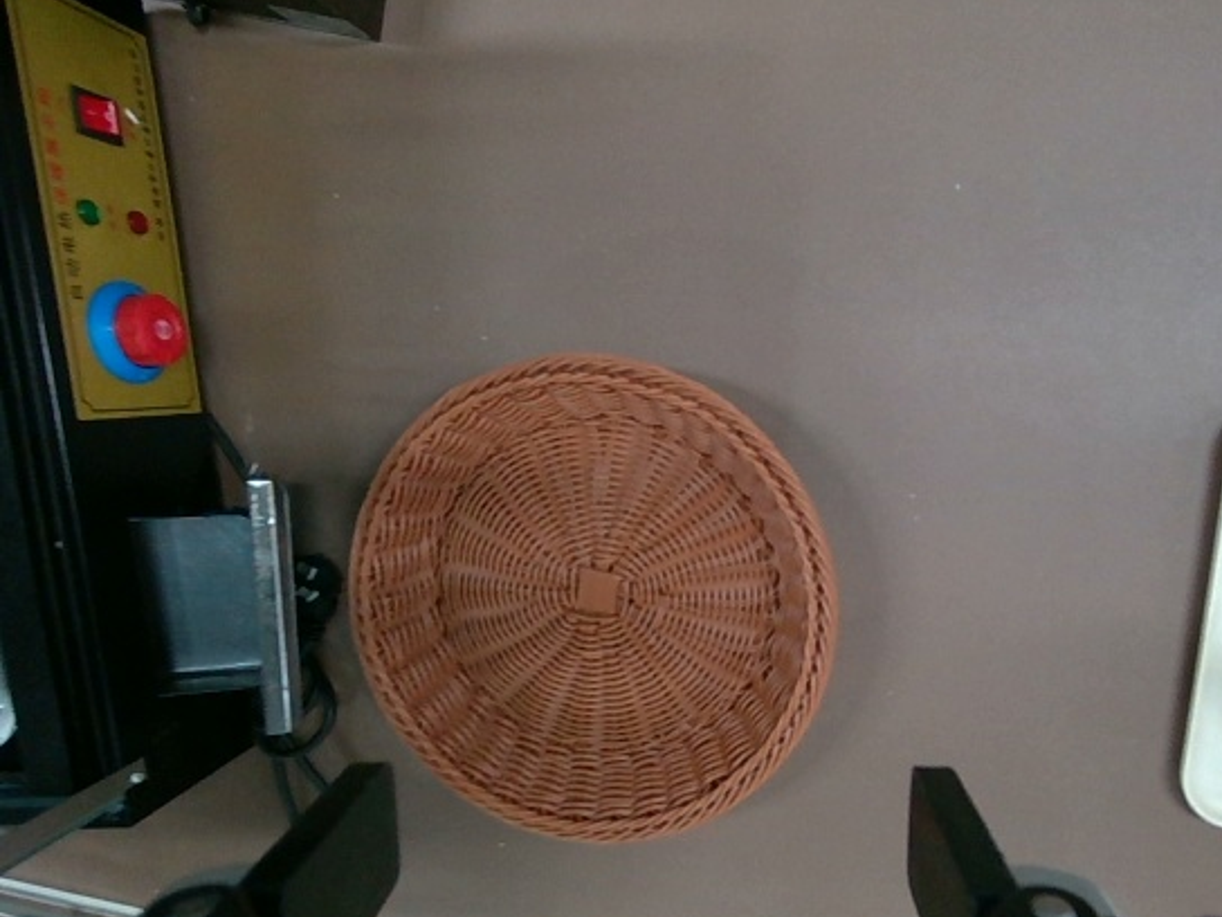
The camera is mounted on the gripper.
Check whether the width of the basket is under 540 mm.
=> Yes.
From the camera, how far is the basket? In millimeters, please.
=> 544 mm.
